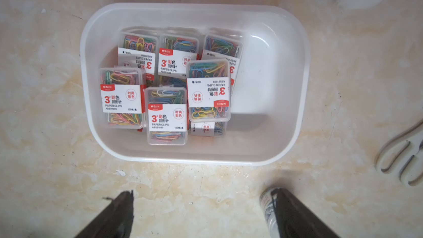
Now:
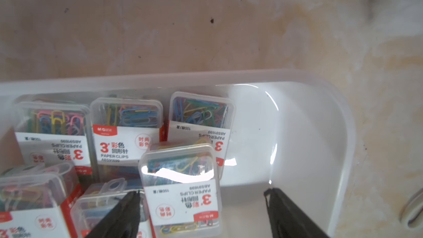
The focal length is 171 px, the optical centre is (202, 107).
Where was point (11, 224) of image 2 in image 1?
[113, 93]
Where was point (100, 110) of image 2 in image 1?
[163, 42]
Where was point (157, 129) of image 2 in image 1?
[195, 54]
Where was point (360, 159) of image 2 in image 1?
[337, 105]
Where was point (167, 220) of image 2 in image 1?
[198, 104]
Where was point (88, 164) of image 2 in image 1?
[153, 73]
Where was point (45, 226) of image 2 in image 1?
[130, 97]
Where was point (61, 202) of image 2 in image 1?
[140, 84]
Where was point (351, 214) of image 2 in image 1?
[333, 154]
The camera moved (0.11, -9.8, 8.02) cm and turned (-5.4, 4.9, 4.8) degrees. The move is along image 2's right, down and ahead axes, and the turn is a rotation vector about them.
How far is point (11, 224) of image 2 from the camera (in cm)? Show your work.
In image 1: (113, 93)
Lens distortion: small, but non-square pixels can throw off triangulation
Estimated depth ~ 11.3 cm
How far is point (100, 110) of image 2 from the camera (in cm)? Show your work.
In image 1: (163, 42)
Lens distortion: small, but non-square pixels can throw off triangulation
Estimated depth ~ 12.8 cm
